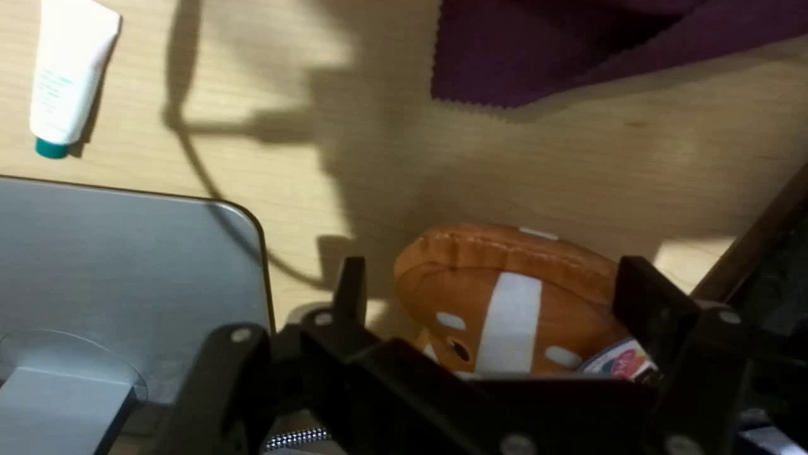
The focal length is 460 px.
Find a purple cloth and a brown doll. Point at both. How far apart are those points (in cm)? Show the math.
Purple cloth: pixel (536, 50), depth ≈ 16.2 cm
Brown doll: pixel (455, 278), depth ≈ 17.7 cm
Difference across the image ≈ 8.5 cm
Depth difference = 17.7 − 16.2 = 1.5 cm
Straight-line distance = √(difference across the image² + depth difference²) = √(8.5² + 1.5²) = 8.6 cm
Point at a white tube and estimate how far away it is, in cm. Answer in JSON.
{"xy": [73, 75], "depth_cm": 17.2}
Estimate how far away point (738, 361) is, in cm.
9.2
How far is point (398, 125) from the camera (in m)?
0.185
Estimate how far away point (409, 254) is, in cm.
18.9
